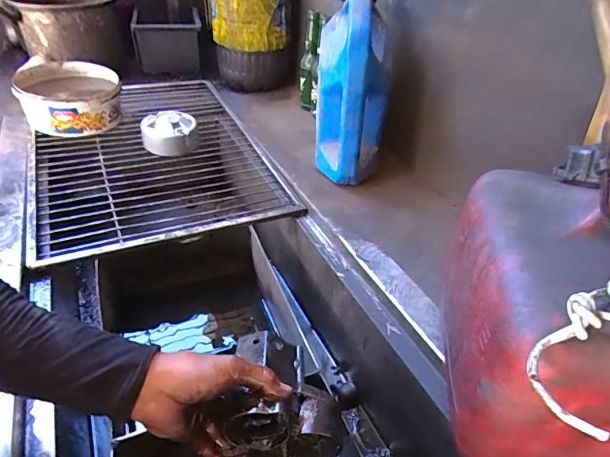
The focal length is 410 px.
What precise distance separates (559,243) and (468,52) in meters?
0.421

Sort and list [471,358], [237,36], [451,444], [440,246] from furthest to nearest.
[237,36], [440,246], [451,444], [471,358]

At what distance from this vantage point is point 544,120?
59.3 centimetres

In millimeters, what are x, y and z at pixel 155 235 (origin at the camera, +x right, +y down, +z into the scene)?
(-234, 12, 640)

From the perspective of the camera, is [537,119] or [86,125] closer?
[537,119]

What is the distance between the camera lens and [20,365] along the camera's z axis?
1.075 feet

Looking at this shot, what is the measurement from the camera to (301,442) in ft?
1.364

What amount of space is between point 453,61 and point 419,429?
549 mm

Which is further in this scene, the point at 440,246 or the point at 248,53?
the point at 248,53

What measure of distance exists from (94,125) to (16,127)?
17.0cm

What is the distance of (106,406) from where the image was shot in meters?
0.342

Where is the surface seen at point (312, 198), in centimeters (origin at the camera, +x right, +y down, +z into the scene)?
(1.4, -5.4, 75.0)

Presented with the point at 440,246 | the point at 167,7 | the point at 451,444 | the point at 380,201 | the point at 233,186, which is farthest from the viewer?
the point at 167,7

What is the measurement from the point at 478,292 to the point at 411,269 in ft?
0.788

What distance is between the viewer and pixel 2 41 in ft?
4.404

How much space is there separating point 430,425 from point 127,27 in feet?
4.011

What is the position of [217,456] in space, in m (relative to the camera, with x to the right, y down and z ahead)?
(-0.091, 0.235, 0.417)

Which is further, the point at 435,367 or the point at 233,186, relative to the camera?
the point at 233,186

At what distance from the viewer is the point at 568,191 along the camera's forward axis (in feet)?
1.194

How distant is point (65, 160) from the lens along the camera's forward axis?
32.13 inches

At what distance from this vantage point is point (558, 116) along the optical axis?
22.83 inches

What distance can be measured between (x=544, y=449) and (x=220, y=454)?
29.9cm

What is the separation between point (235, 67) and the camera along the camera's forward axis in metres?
1.108
